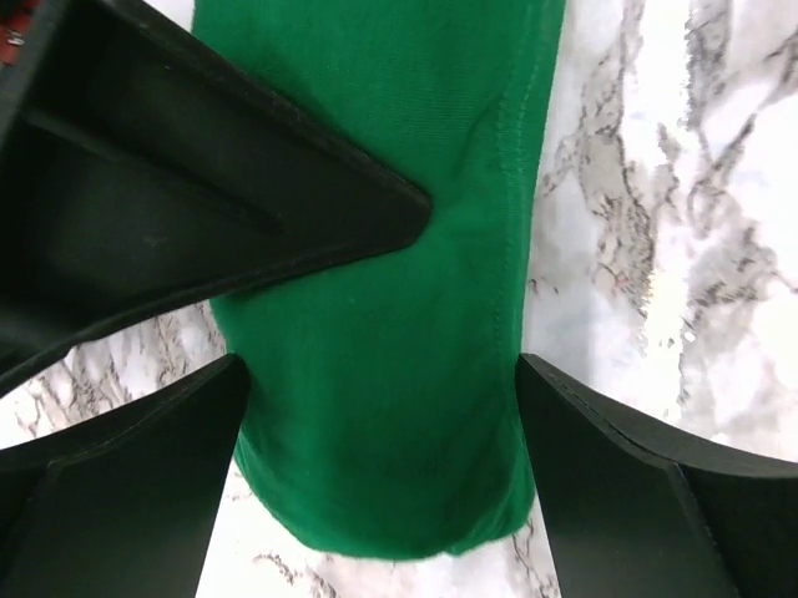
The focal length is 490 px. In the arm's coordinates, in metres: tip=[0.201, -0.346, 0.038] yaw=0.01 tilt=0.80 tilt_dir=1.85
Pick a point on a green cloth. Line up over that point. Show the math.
Green cloth: at (380, 442)
Where the gripper would land: (381, 366)
Offset right in the image ≈ 0.005 m
Offset up in the image ≈ -0.018 m
Image right, in the arm's axes = (cos(yaw), sin(yaw)) = (cos(0.01), sin(0.01)) = (1.000, 0.010)
Image up, in the arm's axes = (-sin(yaw), cos(yaw)) = (-0.010, 1.000)
Move = offset right × image right + offset up × image up = 0.005 × (1.000, 0.010) + (-0.018) × (-0.010, 1.000) = (0.005, -0.018) m
Goal = tip + move = (0.201, -0.346) + (0.005, -0.018) = (0.206, -0.364) m
Distance to move = √(0.005² + (-0.018)²) = 0.019 m
Already lined up (within 0.02 m)? 0.019 < 0.02, so yes
